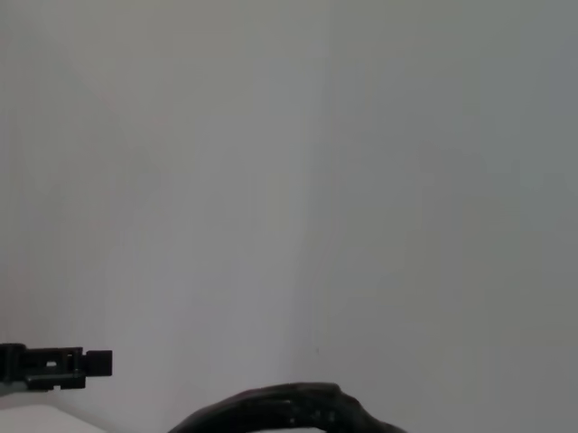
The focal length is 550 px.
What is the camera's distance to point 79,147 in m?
0.72

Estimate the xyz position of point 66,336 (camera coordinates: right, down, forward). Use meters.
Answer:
(-0.302, 0.157, 0.730)

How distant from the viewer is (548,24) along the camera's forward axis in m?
0.40

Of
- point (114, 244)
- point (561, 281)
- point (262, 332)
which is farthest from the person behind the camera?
point (114, 244)

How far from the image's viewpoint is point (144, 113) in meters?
0.65

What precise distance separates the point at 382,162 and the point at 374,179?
0.052ft

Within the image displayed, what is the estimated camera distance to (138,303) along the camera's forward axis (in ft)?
2.15

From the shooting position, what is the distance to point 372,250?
0.48 meters

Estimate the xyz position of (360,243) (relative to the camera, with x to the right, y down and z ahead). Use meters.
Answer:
(0.059, 0.023, 0.490)

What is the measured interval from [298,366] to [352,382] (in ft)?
0.20

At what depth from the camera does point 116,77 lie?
677 millimetres

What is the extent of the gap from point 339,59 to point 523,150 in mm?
189

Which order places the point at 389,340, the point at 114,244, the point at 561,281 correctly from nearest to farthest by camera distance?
the point at 561,281, the point at 389,340, the point at 114,244

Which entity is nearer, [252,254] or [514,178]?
[514,178]

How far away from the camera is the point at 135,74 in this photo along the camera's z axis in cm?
65.8

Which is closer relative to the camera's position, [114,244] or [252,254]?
[252,254]

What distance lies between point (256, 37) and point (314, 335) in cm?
30.4

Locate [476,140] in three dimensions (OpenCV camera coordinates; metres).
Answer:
(0.142, -0.061, 0.430)

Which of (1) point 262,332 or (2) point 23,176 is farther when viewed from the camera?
(2) point 23,176

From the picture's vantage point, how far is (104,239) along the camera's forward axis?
2.266ft

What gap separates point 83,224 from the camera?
0.71 metres

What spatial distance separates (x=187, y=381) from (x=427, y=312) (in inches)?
11.64

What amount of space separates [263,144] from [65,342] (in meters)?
0.40
